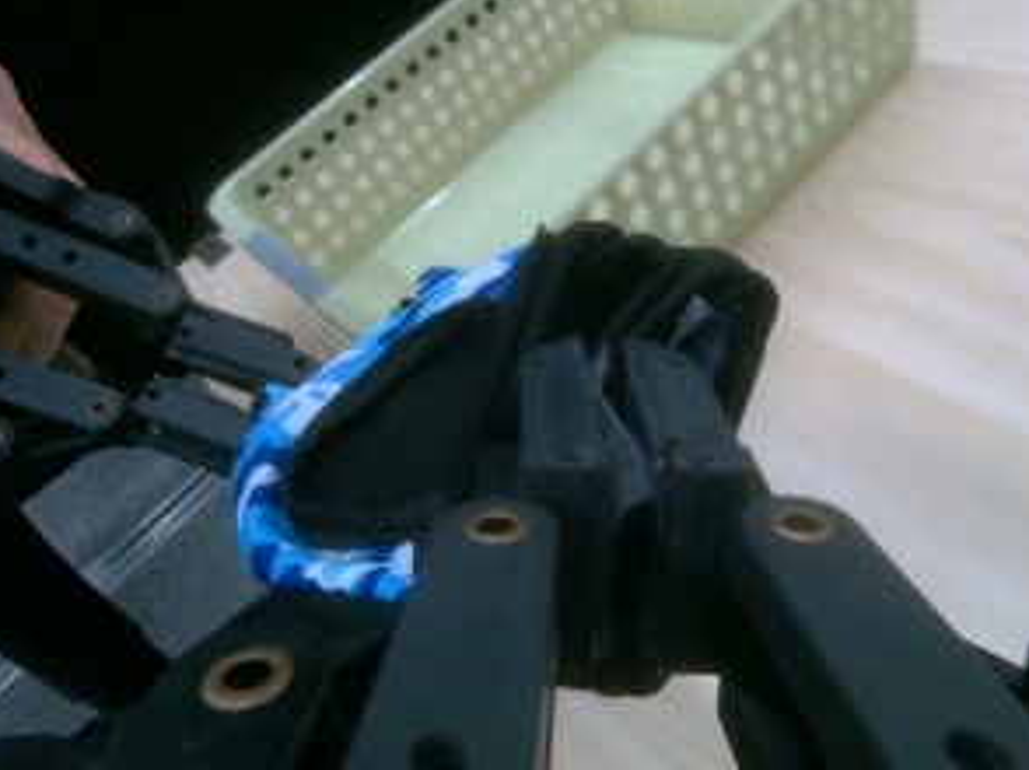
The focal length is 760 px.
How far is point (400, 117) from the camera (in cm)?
42.2
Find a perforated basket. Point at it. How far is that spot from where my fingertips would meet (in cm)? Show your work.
Where the fingertips would meet: pixel (590, 394), depth ≈ 11.2 cm
Perforated basket: pixel (631, 78), depth ≈ 44.8 cm
Ahead = object depth − fingertip depth = 44.8 − 11.2 = 33.6 cm
Right of the fingertips ≈ 5.1 cm
Down from the fingertips ≈ -16.6 cm
Straight-line distance = √(ahead² + right² + down²) = √(33.6² + 5.1² + (-16.6)²) = 37.8 cm
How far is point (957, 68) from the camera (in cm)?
34.1
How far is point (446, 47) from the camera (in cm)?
42.3
